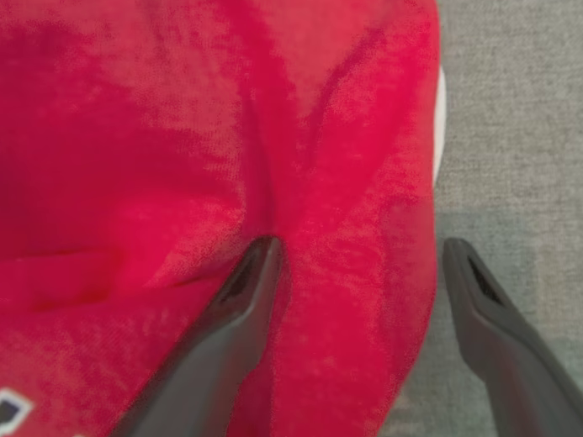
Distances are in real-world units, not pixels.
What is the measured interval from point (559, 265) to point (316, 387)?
69 millimetres

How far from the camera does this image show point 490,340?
7.3 centimetres

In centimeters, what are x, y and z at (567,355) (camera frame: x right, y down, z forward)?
(6.9, 3.4, 9.3)

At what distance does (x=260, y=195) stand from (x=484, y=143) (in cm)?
6.2

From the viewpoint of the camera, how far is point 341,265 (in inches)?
4.15

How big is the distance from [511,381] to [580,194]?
6.0 cm

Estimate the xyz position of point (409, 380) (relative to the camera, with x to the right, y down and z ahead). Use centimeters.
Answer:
(3.0, 4.2, 10.2)

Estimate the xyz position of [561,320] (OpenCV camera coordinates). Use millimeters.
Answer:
(68, 26, 94)

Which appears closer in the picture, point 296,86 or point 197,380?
point 197,380

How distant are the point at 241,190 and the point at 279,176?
0.035 feet

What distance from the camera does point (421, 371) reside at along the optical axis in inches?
4.00

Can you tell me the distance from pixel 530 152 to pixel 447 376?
0.063 metres

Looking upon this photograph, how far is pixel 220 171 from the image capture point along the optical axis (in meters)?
0.110

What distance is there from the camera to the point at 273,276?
0.095 meters

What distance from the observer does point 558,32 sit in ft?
0.348

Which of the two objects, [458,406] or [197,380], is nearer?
[197,380]

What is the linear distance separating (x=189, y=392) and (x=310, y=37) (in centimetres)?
9.2

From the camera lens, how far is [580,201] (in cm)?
9.7

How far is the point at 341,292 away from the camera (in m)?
0.104

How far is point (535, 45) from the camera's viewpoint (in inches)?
4.21
